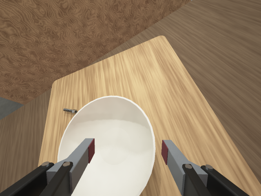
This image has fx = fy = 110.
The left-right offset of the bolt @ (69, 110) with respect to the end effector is 16.4cm to the left.
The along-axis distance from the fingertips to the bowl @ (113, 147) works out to 9.9cm.
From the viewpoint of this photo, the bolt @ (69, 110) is 30.3cm away.
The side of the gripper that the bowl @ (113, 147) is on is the left.
